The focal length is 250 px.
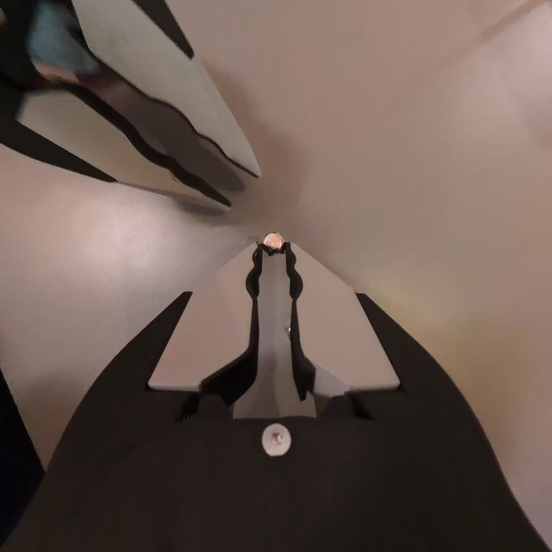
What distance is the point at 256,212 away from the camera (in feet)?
0.620

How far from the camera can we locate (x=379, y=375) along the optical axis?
67 millimetres

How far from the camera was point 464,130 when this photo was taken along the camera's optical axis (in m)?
0.186

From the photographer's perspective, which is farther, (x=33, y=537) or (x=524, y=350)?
(x=524, y=350)

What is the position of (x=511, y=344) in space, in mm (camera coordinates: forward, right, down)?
(183, 171, 49)

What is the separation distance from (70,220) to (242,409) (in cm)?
19.6

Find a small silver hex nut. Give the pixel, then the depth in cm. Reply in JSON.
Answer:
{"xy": [273, 242], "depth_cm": 14.4}

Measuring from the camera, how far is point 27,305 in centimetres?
19.0

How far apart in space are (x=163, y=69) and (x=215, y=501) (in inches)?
5.72

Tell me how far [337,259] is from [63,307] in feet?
0.696

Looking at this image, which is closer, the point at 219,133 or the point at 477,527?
the point at 477,527

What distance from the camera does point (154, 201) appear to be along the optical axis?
19.1 cm

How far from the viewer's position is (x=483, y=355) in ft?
0.602

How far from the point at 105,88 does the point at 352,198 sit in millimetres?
213

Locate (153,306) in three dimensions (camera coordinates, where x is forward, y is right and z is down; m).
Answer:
(0.189, -0.093, 0.023)

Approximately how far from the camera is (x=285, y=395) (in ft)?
0.610

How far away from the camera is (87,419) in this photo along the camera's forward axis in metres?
0.057

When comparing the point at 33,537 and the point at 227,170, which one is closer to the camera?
the point at 33,537
